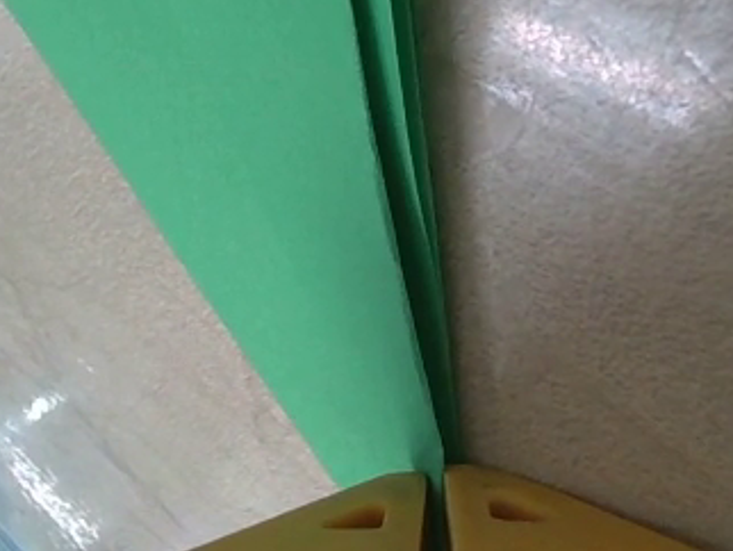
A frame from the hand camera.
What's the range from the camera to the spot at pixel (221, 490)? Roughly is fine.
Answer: 14 cm
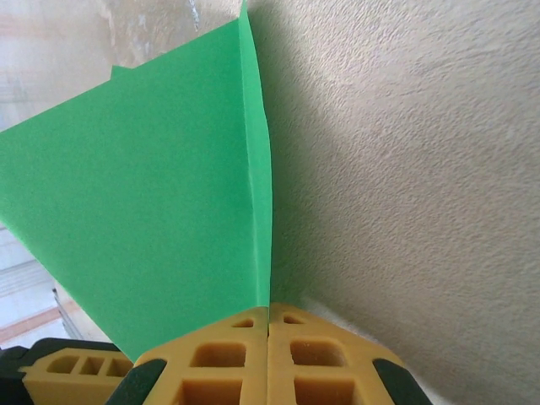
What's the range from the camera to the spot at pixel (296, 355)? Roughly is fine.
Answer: 7 cm
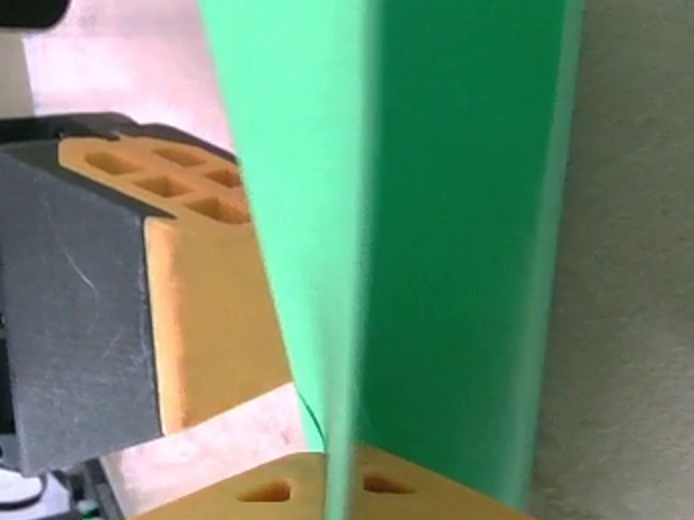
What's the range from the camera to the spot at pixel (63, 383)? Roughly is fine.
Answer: 13 cm
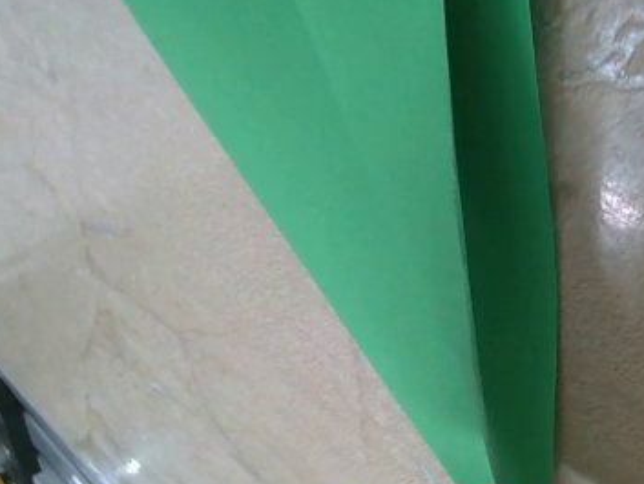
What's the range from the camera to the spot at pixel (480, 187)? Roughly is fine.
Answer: 9 cm
